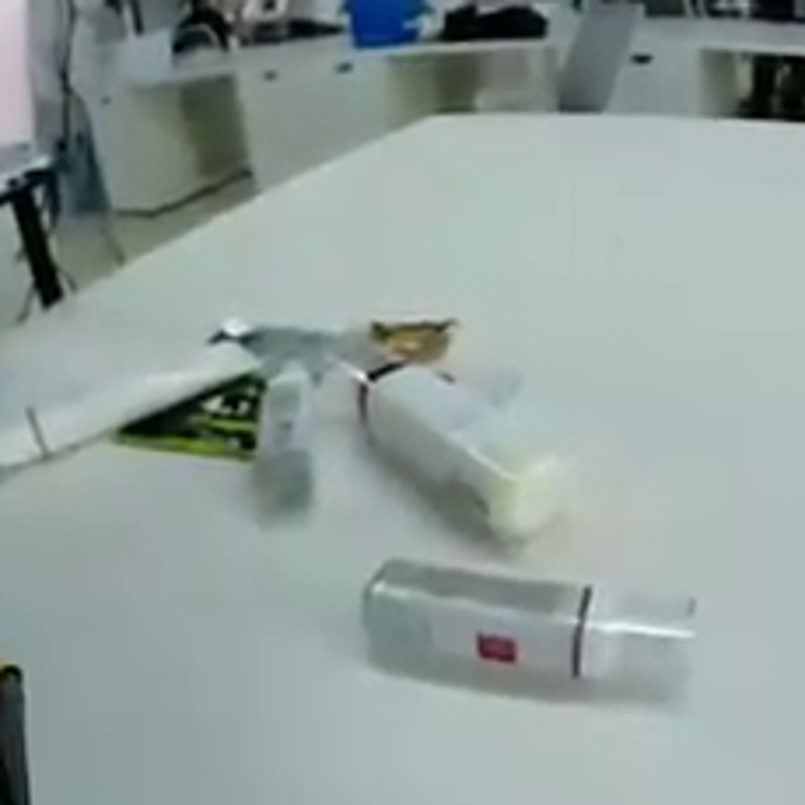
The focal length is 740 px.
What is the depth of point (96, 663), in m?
0.279
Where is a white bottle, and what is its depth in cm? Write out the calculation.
Pixel: (428, 425)
Edges: (428, 489), (493, 402)
Size in the image = sqrt((493 - 428)^2 + (489 - 402)^2) = 109 px
Real size ≈ 5.2 cm
Distance from the camera = focal length * real size / size in the image = 740 * 5.2 / 109 = 35.3 cm
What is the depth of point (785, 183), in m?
0.748
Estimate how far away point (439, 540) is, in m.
0.334
